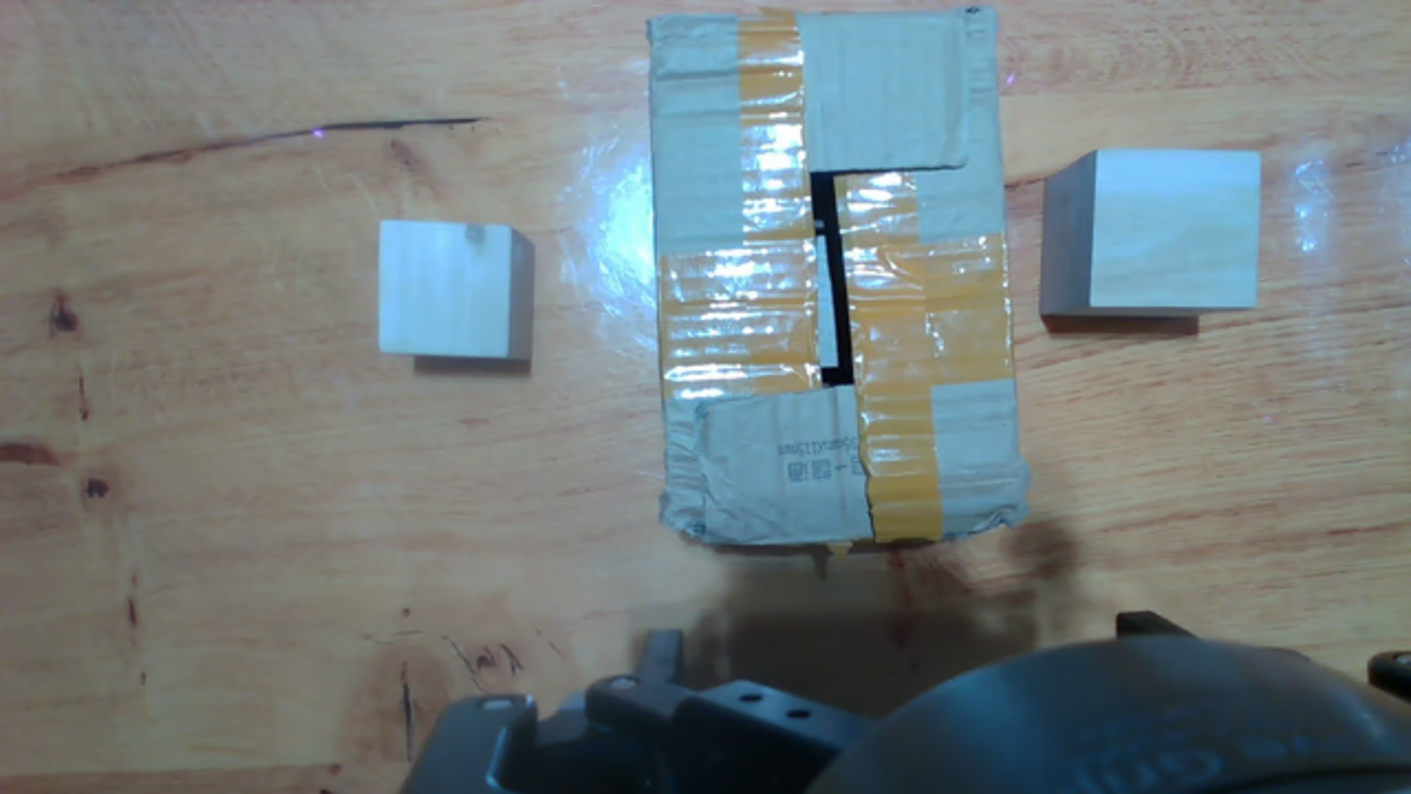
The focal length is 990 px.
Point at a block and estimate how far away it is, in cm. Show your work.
Position in the image: (1149, 208)
Edges: (1150, 151), (1150, 316)
Span in the image = 316 - 151 = 165 px
Actual span ≈ 6.0 cm
Distance = focal length · actual span / span in the image = 990 · 6.0 / 165 = 36.0 cm
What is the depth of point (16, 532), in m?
0.42
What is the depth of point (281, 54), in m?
0.42
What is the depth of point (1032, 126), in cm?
42.3
